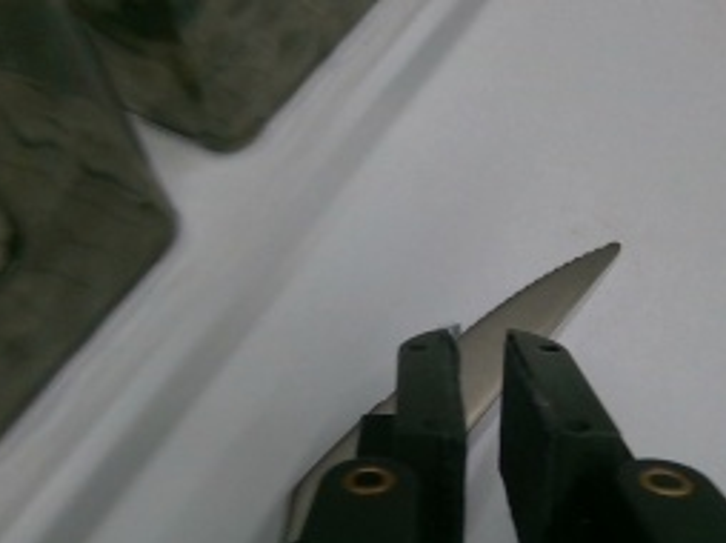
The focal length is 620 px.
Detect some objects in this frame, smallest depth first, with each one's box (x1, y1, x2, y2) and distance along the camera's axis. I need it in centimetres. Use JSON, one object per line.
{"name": "serrated knife", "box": [286, 243, 620, 543], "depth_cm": 14.9}
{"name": "transparent gray plastic container", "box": [69, 0, 374, 151], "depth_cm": 15.0}

